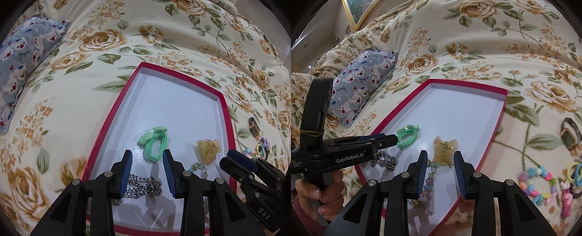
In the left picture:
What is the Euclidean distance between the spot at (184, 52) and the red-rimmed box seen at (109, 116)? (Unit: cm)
40.8 centimeters

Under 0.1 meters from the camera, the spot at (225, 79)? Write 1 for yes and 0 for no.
0

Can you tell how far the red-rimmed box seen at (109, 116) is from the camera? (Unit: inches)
5.6 inches

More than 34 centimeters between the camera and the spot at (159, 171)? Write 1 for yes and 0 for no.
0

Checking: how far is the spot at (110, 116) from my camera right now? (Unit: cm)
14.6 centimeters

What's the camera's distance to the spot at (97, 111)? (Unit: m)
0.177 meters

